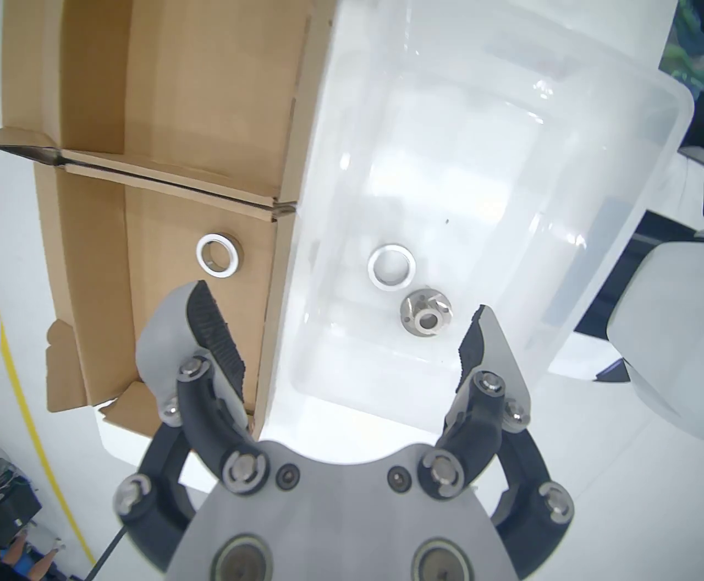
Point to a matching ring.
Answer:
[219, 253]

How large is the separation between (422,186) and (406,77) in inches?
3.66

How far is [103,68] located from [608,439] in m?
1.93

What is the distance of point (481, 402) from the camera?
7.6 centimetres

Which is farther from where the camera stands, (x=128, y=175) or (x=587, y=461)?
(x=587, y=461)

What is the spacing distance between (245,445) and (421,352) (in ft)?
0.91

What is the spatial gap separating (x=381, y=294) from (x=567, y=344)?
0.62 m

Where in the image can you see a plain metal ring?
(390, 267)

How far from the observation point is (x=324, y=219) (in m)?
0.27

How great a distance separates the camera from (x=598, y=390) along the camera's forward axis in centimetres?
99.8

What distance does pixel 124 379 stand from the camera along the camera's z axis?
0.37 meters

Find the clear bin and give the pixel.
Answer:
(648, 164)

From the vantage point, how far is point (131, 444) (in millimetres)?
459

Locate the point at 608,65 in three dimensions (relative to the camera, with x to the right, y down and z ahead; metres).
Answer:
(0.231, -0.199, 0.196)

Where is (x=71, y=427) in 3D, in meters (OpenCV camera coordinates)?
(-1.782, 0.874, 1.575)

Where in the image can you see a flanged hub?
[425,314]

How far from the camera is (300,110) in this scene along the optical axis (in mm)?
195

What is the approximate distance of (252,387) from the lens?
35.5cm

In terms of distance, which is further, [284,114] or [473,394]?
[284,114]

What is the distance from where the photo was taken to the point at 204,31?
0.22m
